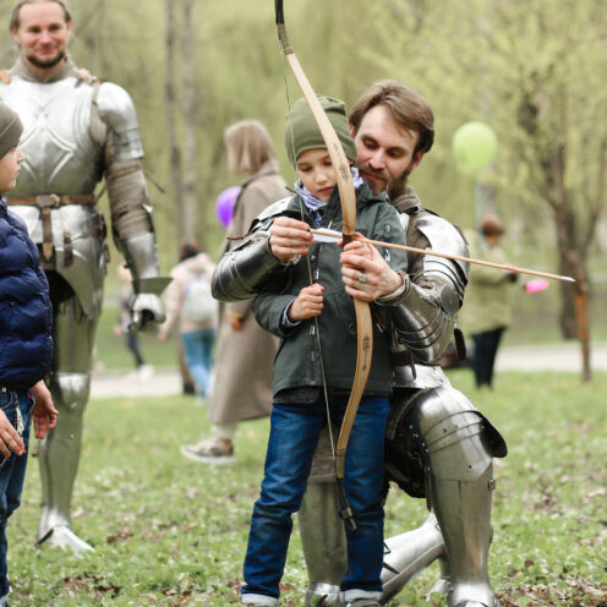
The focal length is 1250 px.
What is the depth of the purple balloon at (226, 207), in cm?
902.3
